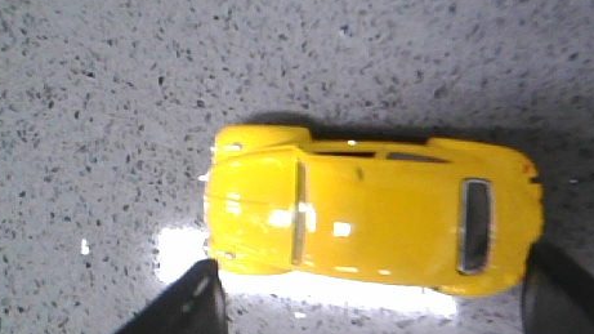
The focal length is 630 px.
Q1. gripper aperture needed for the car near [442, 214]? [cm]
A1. Looks like 4.1 cm.

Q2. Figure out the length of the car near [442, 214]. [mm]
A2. around 102 mm

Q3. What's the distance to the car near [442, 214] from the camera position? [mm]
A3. Close to 172 mm.

